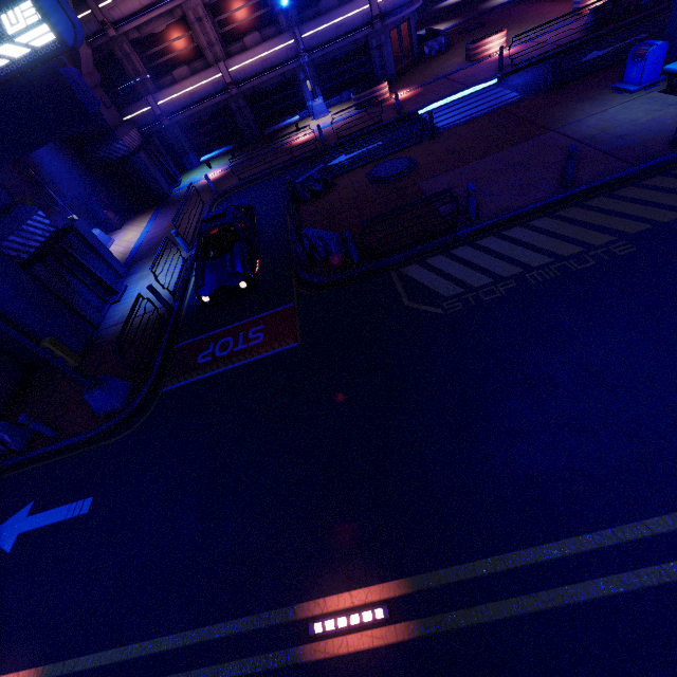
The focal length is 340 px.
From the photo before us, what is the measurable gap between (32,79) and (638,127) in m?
14.9

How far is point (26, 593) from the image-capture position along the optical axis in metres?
6.76

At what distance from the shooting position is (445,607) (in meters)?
4.62

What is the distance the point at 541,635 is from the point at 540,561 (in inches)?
31.8

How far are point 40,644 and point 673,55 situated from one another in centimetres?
2317

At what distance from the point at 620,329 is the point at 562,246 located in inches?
111

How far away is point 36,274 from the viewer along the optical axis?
11.2 meters

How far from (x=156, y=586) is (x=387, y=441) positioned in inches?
192

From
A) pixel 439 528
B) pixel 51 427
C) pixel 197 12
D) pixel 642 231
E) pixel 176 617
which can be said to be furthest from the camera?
pixel 197 12

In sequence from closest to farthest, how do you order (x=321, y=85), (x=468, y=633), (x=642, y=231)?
(x=468, y=633) → (x=642, y=231) → (x=321, y=85)

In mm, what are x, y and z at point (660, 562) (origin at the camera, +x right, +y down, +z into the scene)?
(4059, 2819, 4266)

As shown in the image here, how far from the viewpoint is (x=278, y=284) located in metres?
11.4

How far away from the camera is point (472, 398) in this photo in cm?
650

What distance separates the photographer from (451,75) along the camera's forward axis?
2005 centimetres

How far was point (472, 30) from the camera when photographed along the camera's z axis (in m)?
25.9

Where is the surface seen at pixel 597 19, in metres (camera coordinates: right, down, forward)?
(12.79, -15.77, 16.73)

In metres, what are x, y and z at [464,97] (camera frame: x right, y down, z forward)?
(6.51, -12.39, 17.42)

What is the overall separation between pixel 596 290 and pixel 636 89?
10.1 metres

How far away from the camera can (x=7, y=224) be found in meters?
11.6

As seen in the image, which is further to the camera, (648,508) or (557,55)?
(557,55)

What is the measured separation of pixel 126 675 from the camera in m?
5.29

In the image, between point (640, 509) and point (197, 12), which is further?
point (197, 12)

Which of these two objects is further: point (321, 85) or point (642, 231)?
point (321, 85)
